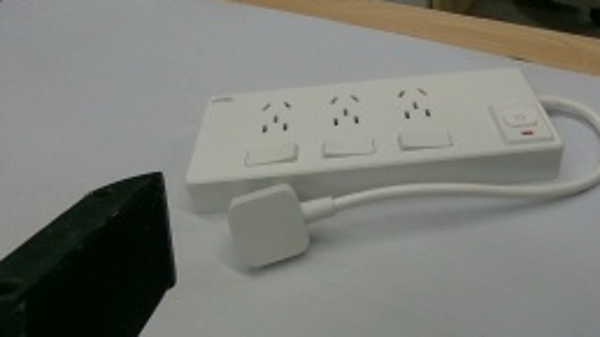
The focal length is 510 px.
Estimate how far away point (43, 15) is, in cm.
53.0
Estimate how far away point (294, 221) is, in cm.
25.3
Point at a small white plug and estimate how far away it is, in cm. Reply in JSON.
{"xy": [268, 226], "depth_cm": 25.1}
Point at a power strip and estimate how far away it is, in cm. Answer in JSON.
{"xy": [336, 138], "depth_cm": 29.9}
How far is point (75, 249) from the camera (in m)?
0.068
